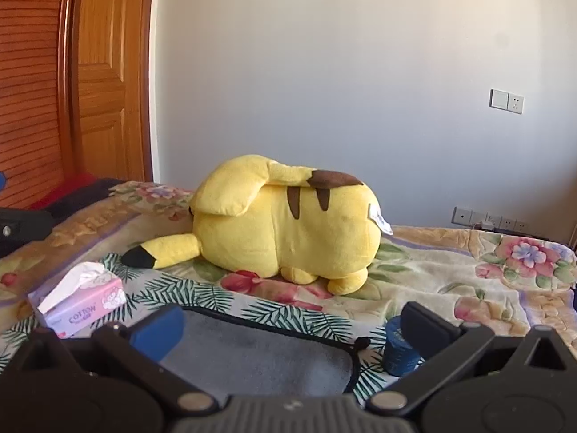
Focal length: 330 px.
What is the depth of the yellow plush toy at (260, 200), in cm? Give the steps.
Physical size ≈ 22.0 cm
Edges: (251, 271), (266, 158)
Apparent size = √((266 − 251)² + (271 − 158)²) = 114 px
Depth = focal length × physical size / apparent size = 330 × 22.0 / 114 = 63.7 cm
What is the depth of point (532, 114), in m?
1.16
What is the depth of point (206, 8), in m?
1.45
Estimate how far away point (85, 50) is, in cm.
118.8
